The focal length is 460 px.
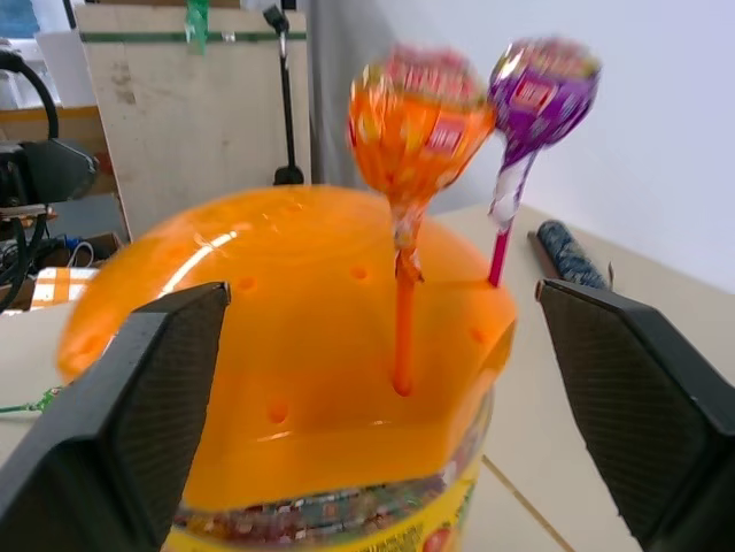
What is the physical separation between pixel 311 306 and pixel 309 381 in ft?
0.07

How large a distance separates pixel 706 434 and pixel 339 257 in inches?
4.27

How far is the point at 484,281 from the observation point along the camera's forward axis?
0.16 metres

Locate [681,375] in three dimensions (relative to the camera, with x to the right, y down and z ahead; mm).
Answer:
(45, 14, 63)

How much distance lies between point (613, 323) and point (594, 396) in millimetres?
15

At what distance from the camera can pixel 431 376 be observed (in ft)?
0.41

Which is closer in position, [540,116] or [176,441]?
[176,441]

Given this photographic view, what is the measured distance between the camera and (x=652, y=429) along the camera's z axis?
66 millimetres

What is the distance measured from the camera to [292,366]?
12.2cm

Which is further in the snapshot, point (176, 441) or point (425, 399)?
point (425, 399)

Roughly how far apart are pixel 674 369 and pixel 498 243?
0.10 m

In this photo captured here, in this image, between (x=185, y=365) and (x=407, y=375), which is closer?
(x=185, y=365)

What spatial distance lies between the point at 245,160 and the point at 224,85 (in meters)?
0.16

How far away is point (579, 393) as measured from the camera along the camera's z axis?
0.285 feet

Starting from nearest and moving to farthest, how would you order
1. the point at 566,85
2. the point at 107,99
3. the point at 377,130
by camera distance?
1. the point at 377,130
2. the point at 566,85
3. the point at 107,99

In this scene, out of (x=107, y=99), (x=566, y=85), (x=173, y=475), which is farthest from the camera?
(x=107, y=99)

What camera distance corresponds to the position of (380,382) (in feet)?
0.40

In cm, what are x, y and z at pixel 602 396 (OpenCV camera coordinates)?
(4.3, 2.1, 7.8)

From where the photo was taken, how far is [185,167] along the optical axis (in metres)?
1.00

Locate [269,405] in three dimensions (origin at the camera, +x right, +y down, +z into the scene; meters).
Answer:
(-0.023, 0.034, 0.116)

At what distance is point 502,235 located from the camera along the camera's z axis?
0.16 m

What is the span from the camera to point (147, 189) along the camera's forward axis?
39.21 inches

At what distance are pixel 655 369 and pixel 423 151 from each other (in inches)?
2.34
